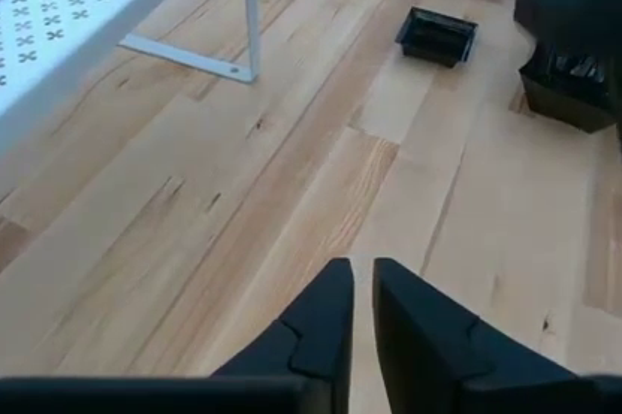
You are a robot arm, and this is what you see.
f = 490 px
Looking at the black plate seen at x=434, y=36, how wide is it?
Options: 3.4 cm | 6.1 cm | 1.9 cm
6.1 cm
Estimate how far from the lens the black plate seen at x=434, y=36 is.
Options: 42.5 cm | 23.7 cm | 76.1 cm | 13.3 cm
42.5 cm
